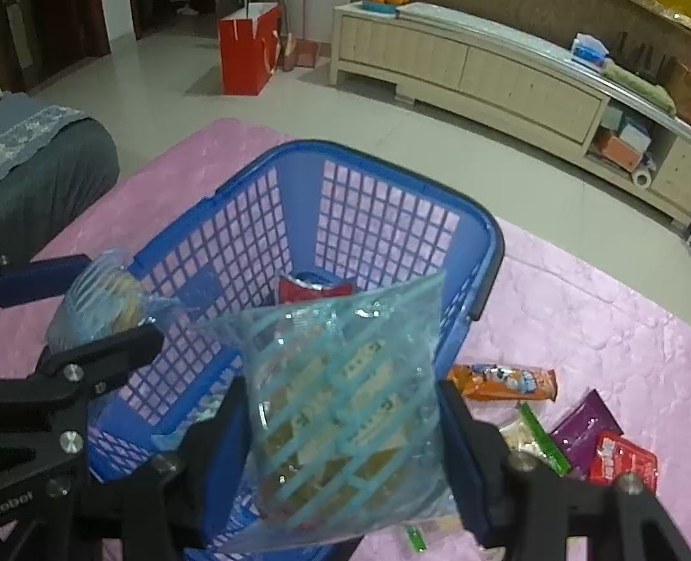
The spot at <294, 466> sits 9.2cm from the camera.
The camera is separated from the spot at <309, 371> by 9.9cm.
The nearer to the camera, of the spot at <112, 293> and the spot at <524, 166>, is the spot at <112, 293>.
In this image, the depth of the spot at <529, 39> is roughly 119.3cm.
